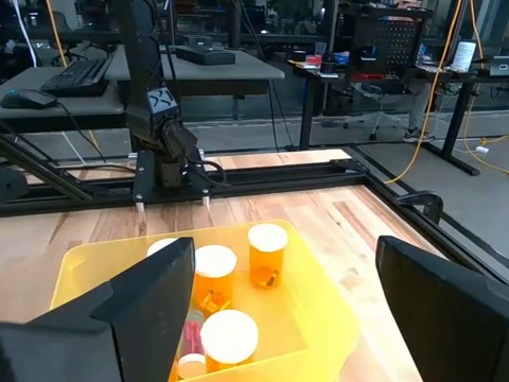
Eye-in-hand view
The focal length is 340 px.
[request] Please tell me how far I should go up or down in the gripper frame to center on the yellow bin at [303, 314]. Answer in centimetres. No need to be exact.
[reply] 20 centimetres down.
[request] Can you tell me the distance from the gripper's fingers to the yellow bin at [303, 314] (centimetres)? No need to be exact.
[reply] Roughly 29 centimetres.
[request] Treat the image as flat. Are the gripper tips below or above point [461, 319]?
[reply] Above.
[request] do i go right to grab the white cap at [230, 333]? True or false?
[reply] False.
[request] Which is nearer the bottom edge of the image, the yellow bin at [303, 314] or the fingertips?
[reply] The yellow bin at [303, 314].
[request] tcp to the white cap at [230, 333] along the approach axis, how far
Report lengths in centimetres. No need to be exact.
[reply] Approx. 11 centimetres.
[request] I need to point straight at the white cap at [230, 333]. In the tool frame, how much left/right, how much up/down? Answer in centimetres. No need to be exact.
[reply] 3 centimetres left; 14 centimetres down.
